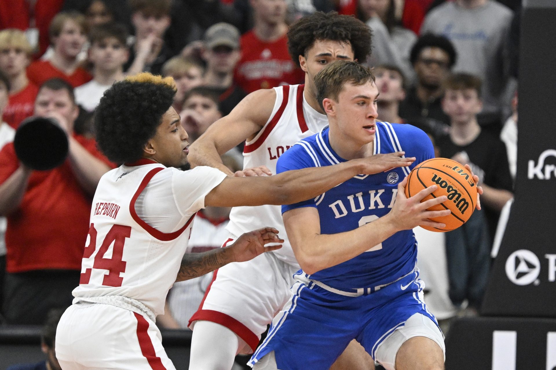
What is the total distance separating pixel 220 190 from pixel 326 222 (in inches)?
46.1

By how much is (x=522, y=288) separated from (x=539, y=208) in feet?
2.01

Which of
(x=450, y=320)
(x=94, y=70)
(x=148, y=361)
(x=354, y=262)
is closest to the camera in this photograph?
(x=148, y=361)

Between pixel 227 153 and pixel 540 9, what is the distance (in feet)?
15.6

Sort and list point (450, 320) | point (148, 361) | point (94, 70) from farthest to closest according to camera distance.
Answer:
point (94, 70) > point (450, 320) > point (148, 361)

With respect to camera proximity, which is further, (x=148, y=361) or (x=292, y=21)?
(x=292, y=21)

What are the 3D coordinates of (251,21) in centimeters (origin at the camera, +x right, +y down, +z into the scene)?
(-35, -216, 2016)

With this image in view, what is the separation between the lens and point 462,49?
59.4 ft

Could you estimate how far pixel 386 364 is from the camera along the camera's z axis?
8766mm

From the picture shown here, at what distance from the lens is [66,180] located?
46.1 feet

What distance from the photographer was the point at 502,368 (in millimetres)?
11492

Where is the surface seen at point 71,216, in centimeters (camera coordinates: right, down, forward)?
(-187, 29, 1386)

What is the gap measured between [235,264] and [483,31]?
27.3 ft

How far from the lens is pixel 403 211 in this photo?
7934 millimetres

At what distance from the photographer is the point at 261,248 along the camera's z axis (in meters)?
8.77

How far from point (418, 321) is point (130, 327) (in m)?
1.87

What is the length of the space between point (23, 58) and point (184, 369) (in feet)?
19.8

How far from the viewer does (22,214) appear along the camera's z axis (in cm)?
1391

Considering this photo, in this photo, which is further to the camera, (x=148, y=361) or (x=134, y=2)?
(x=134, y=2)

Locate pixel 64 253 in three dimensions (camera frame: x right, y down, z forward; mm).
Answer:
(-1910, 611, 13664)

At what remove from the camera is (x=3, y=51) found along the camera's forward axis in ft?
58.1

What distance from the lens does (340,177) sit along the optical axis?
8.26m

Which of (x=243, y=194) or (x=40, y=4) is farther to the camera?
(x=40, y=4)
